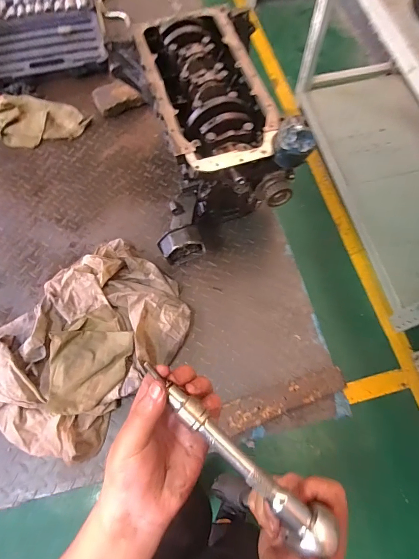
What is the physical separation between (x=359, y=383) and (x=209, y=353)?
95.9 centimetres

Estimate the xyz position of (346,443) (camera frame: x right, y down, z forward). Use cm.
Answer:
(57.3, 68.7, 131.4)

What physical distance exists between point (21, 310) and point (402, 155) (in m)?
1.783

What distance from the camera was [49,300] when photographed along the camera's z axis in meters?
0.773

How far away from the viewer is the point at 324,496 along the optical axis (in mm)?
252

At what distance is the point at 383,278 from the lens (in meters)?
1.474

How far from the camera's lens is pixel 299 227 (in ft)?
5.587

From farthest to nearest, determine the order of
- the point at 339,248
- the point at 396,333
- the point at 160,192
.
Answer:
the point at 339,248 > the point at 396,333 > the point at 160,192

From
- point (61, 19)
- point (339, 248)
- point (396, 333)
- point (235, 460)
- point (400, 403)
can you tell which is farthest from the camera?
point (339, 248)

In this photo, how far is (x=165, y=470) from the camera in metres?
0.267

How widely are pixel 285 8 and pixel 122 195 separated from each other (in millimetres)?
1933

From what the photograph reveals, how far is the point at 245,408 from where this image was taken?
26.48 inches

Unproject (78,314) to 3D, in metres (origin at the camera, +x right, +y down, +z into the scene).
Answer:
(-0.304, 0.082, 0.767)

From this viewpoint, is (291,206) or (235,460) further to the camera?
(291,206)

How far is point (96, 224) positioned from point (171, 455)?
0.753 meters

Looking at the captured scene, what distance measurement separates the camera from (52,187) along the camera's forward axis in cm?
95.4

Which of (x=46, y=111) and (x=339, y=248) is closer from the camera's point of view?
(x=46, y=111)

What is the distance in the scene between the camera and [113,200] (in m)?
0.940

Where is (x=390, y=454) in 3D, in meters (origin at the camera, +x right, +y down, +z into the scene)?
(0.730, 0.705, 1.255)

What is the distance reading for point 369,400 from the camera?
131.5cm

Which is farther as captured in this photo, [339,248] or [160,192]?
[339,248]

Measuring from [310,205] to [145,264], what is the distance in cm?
114.4

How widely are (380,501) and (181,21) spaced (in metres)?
1.696
